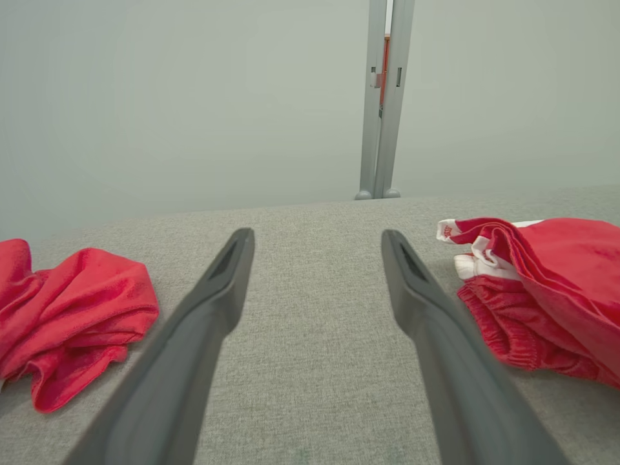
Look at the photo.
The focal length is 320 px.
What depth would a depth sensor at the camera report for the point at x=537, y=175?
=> Approximately 29.2 inches.
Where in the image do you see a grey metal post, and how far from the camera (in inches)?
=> x=395, y=103, 24.7 inches
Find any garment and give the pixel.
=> x=578, y=303
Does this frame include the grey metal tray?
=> Nope.
